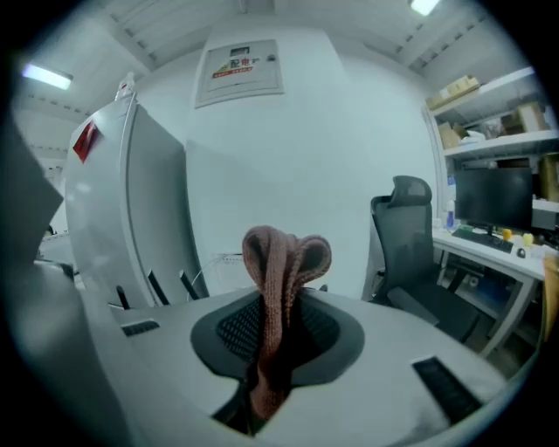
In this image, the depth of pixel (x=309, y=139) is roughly 531 mm.
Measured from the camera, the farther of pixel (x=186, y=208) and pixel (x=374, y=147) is pixel (x=186, y=208).
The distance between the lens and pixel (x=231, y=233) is 583 mm.
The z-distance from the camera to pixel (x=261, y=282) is 79 mm.
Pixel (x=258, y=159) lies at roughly 540 mm from the camera.
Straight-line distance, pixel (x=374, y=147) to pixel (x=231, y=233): 891 mm.
